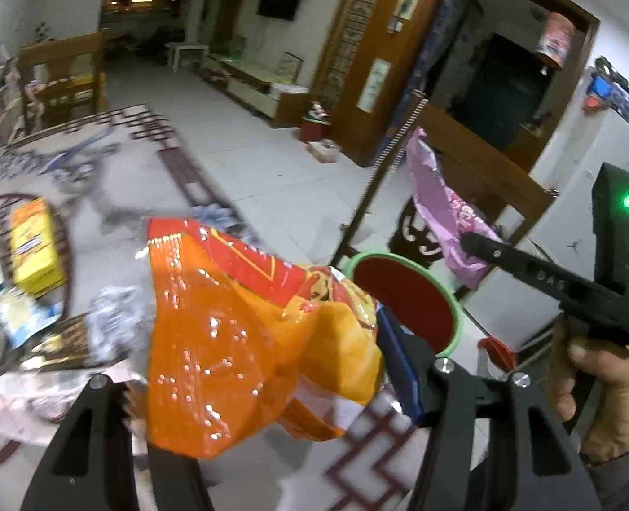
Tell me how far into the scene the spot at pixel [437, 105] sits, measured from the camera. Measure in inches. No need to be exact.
105 inches
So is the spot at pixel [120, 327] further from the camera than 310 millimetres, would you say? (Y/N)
N
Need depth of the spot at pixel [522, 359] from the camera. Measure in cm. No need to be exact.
109 centimetres
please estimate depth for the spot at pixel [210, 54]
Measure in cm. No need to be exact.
290 centimetres
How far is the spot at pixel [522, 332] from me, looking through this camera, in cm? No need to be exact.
127 centimetres
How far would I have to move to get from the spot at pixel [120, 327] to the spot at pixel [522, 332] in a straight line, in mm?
1821 millimetres
